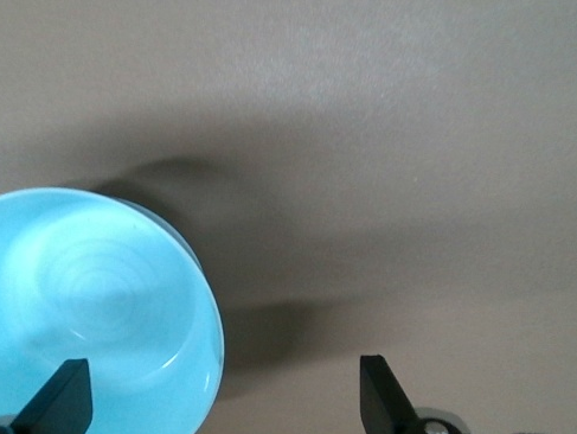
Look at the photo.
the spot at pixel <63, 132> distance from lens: 20.0 centimeters
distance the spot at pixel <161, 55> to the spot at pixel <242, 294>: 11.7 centimeters
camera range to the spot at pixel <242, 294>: 22.2 centimeters
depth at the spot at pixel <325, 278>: 22.3 centimeters
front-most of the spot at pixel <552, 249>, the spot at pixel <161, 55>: the spot at pixel <161, 55>
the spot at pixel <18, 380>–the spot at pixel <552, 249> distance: 25.8 centimeters
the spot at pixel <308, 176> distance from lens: 21.1 centimeters
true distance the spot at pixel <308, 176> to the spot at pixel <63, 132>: 11.4 centimeters
